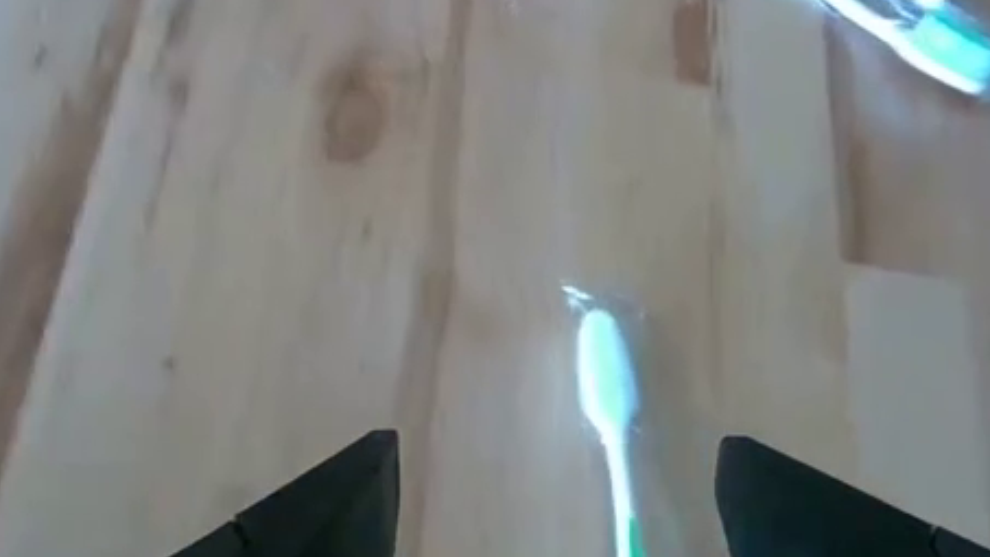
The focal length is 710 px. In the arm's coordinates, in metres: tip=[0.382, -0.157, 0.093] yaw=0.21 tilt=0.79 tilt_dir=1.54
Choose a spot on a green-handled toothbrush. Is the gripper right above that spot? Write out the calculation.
Green-handled toothbrush: at (619, 527)
Going straight down, the gripper lands at: (467, 548)
Error right in the picture ≈ 0.039 m
Error up in the picture ≈ 0.006 m
Picture right, in the arm's axes = (cos(yaw), sin(yaw)) = (cos(0.21), sin(0.21)) = (0.978, 0.208)
Picture up, in the arm's axes = (-sin(yaw), cos(yaw)) = (-0.208, 0.978)
Move = error right × picture right + error up × picture up = 0.039 × (0.978, 0.208) + 0.006 × (-0.208, 0.978) = (0.037, 0.014) m
Target = tip + move = (0.382, -0.157) + (0.037, 0.014) = (0.419, -0.143) m
Length of the move = √(0.037² + 0.014²) = 0.040 m
Lined up (within 0.02 m)? 0.040 ≥ 0.02, so no
